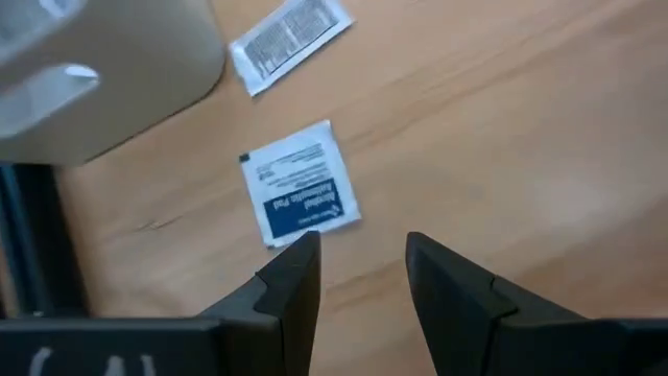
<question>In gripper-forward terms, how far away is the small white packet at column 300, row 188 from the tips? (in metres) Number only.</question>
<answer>0.054</answer>
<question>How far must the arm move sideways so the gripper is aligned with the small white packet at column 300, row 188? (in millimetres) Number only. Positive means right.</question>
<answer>-27</answer>
